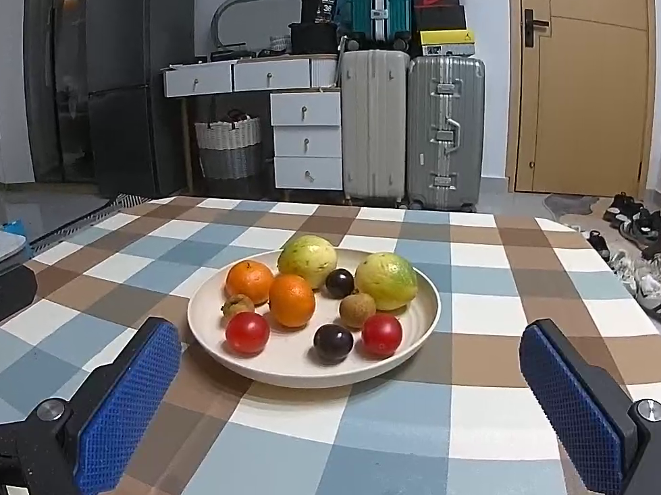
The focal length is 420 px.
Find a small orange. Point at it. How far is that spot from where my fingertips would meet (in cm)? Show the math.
Where the fingertips would meet: at (353, 322), depth ≈ 12.9 cm
Small orange: at (291, 293), depth ≈ 31.2 cm
Ahead = object depth - fingertip depth = 31.2 - 12.9 = 18.3 cm
Right of the fingertips ≈ -4.6 cm
Down from the fingertips ≈ 2.9 cm
Straight-line distance = √(ahead² + right² + down²) = √(18.3² + (-4.6)² + 2.9²) = 19.1 cm
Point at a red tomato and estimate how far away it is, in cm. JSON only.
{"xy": [246, 332], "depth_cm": 28.2}
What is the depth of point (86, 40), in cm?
202.4
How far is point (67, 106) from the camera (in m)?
2.317
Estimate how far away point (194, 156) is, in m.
2.291
